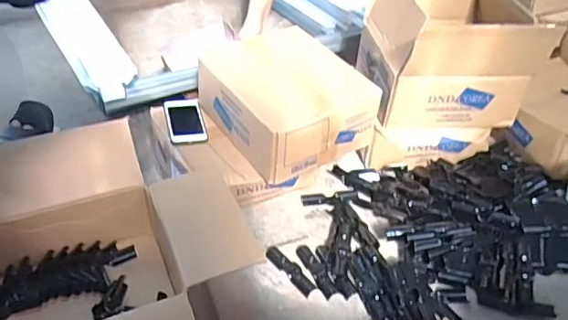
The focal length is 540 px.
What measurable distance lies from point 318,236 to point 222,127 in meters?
0.312

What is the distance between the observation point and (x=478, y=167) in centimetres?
123.5

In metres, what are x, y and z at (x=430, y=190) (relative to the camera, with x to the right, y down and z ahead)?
(0.311, 0.065, 1.147)

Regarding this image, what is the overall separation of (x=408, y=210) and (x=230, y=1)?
4.126 ft

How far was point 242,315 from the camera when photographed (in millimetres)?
963

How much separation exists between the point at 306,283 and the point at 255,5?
3.160 ft

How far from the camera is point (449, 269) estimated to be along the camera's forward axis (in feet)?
3.298

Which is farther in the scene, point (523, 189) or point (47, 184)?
point (523, 189)

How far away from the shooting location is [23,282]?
0.972m

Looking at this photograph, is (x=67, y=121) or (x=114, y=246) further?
(x=67, y=121)

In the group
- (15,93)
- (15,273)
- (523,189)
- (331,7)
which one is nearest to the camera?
(15,273)

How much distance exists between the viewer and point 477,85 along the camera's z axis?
3.739 ft

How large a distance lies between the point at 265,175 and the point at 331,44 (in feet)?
1.967

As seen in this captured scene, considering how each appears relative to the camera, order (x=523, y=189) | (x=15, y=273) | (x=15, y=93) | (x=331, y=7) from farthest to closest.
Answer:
1. (x=331, y=7)
2. (x=15, y=93)
3. (x=523, y=189)
4. (x=15, y=273)

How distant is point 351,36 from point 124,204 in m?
0.801

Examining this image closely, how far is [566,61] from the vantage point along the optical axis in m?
1.425

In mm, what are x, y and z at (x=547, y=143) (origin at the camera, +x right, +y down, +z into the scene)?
(593, -38, 1219)

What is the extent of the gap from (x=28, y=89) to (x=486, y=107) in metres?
1.181

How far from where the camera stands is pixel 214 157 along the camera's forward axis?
113.9 centimetres

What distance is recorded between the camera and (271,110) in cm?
103.2

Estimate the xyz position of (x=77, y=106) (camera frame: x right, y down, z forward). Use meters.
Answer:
(-0.566, -0.146, 1.480)

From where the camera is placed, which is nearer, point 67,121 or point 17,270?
point 17,270

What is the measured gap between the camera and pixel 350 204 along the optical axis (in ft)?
3.881
